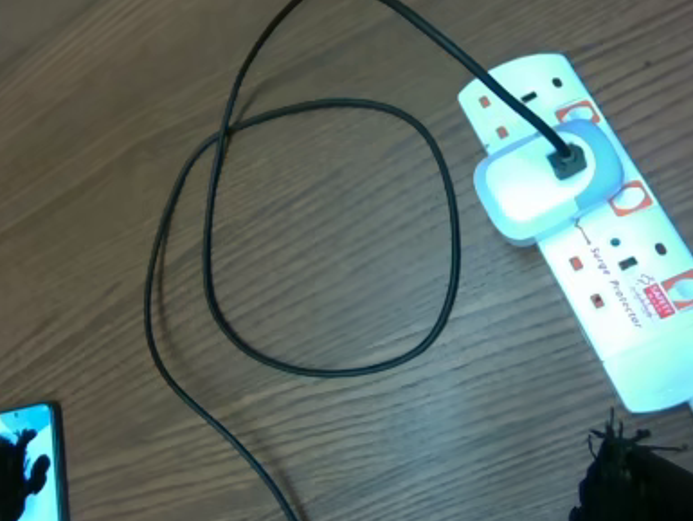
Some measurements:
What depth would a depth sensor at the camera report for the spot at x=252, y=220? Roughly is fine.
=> 420 mm, roughly.
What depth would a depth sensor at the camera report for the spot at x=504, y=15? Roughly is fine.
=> 386 mm, roughly.
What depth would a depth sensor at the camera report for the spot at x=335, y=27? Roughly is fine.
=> 424 mm, roughly.
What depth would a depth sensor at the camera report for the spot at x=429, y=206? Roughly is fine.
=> 381 mm, roughly.
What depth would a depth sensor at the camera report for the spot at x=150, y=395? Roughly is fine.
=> 423 mm, roughly.
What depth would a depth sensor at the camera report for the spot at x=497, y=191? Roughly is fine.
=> 314 mm, roughly.
